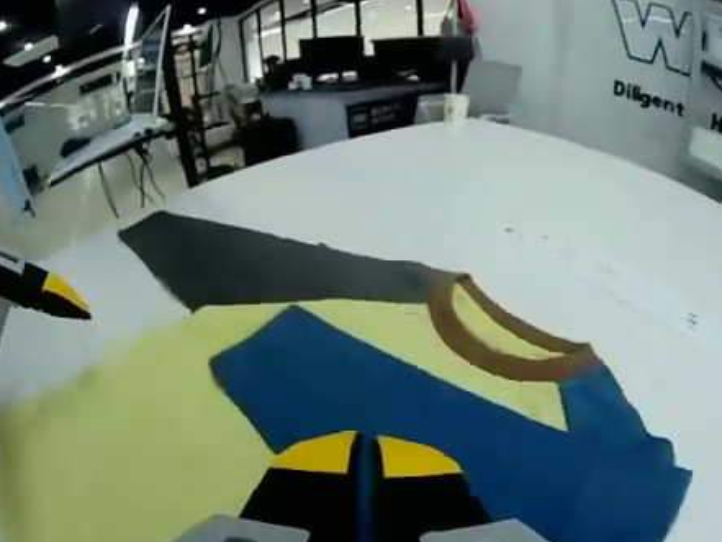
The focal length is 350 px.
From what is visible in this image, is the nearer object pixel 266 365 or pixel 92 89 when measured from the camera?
pixel 266 365

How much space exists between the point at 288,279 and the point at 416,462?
0.788ft

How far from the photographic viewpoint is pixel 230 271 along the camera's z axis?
32.7 cm

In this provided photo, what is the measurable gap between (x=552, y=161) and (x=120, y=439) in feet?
2.48

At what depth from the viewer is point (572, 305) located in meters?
0.25

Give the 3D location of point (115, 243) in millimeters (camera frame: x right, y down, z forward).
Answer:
(-361, -43, 416)

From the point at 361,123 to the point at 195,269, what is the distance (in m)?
2.05

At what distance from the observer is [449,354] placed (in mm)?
221

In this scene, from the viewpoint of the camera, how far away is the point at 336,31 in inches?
154.51

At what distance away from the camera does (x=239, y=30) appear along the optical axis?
4824mm

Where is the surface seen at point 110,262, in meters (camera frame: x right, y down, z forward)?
(-0.329, -0.012, 0.369)

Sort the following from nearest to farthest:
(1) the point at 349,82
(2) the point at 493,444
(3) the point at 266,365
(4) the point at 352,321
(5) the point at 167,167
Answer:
(2) the point at 493,444, (3) the point at 266,365, (4) the point at 352,321, (1) the point at 349,82, (5) the point at 167,167

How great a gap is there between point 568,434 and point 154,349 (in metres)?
0.30

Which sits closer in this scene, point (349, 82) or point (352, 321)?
point (352, 321)

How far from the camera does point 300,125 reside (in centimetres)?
240.2

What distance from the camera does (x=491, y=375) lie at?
203 mm

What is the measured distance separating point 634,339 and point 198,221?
51.3cm

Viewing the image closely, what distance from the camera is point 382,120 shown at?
2.21 meters

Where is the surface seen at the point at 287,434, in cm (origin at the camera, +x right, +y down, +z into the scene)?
(-4.2, 9.3, 17.8)

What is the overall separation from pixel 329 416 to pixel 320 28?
5335 mm

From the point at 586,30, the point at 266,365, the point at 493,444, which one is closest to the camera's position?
the point at 493,444

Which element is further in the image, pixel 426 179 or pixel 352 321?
pixel 426 179

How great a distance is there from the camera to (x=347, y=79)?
251.1 centimetres
